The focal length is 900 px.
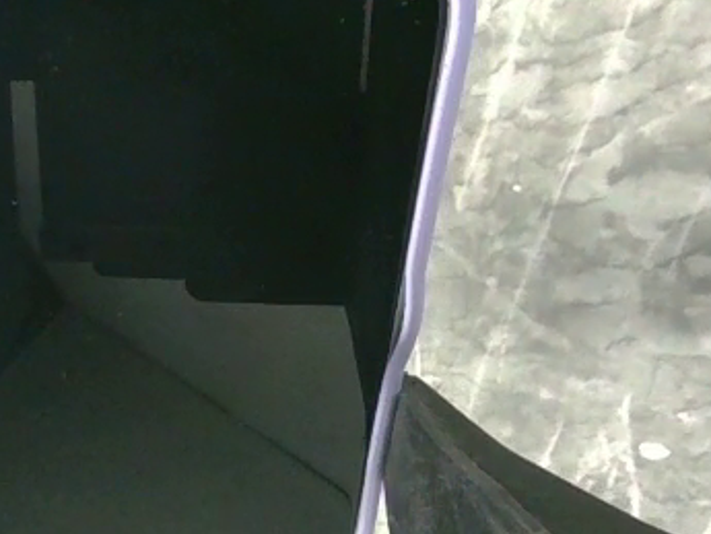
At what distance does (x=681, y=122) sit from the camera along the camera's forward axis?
0.759 ft

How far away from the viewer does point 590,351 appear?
26.9 cm

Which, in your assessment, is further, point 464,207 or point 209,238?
point 464,207

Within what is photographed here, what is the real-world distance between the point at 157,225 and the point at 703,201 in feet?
0.519

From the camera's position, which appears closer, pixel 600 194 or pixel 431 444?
pixel 431 444

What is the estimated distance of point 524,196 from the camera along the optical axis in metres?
0.268

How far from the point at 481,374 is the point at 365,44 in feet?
0.677

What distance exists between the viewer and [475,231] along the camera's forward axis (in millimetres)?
285

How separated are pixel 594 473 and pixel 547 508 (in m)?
0.199

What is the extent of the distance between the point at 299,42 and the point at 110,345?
2.09 inches

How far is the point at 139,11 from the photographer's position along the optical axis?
0.104 meters

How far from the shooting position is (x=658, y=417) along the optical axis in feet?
0.851

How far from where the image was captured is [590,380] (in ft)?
0.893

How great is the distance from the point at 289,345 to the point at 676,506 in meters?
0.173

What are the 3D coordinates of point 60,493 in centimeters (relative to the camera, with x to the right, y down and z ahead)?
(-4.8, 3.7, 14.0)

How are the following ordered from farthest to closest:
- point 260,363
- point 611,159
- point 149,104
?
point 611,159 > point 260,363 > point 149,104

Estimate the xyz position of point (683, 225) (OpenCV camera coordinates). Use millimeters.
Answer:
(79, -10, 238)

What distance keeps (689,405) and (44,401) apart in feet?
0.592

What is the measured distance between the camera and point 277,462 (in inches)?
5.60

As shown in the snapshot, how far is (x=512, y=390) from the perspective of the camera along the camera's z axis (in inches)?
11.54

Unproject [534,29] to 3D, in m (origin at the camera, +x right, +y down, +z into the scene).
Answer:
(0.046, -0.063, 0.251)

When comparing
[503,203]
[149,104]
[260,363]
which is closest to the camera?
[149,104]

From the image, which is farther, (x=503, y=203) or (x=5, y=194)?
(x=503, y=203)
